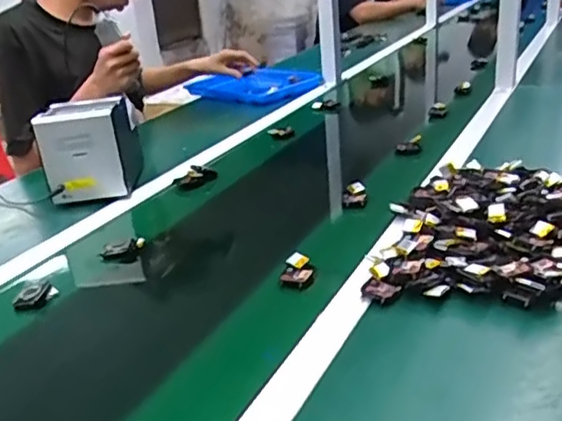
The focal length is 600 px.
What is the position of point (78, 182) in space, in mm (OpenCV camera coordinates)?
(-326, -45, 969)

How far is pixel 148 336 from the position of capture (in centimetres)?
146.0

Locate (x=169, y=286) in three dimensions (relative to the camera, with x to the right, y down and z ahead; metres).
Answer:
(-0.276, 0.187, 1.489)

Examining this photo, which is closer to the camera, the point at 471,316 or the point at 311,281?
the point at 471,316

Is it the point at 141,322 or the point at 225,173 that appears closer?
the point at 225,173

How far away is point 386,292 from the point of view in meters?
0.645

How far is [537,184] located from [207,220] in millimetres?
891

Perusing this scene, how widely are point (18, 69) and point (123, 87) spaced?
22.1 centimetres

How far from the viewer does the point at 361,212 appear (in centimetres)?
88.6

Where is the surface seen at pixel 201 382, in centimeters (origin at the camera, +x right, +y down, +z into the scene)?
(-7.5, 16.3, 56.9)

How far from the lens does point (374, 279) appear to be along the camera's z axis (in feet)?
2.183

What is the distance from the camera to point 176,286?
4.908 ft

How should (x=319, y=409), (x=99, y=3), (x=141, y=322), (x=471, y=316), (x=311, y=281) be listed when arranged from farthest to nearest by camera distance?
(x=141, y=322) > (x=99, y=3) > (x=311, y=281) > (x=471, y=316) > (x=319, y=409)

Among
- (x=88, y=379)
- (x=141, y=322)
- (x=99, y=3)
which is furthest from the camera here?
(x=141, y=322)

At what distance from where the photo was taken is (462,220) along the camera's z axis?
2.317 feet

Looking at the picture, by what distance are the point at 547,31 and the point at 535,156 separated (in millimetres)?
1127

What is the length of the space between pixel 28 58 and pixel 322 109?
2.154ft

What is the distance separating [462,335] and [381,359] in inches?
3.34

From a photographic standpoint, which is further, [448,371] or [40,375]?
[40,375]

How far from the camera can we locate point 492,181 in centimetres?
75.4

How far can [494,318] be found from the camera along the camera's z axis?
604mm

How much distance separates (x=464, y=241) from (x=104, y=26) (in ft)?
2.696

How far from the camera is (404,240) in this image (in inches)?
27.42
